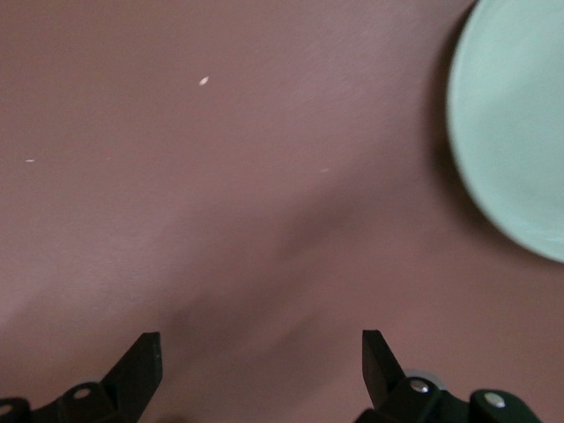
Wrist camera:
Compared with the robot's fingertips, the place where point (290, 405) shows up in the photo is lower.
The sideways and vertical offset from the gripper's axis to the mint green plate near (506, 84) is 14.9 centimetres right and 13.3 centimetres up.
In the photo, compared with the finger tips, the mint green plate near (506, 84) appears higher.
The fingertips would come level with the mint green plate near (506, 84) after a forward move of 6.0 centimetres.
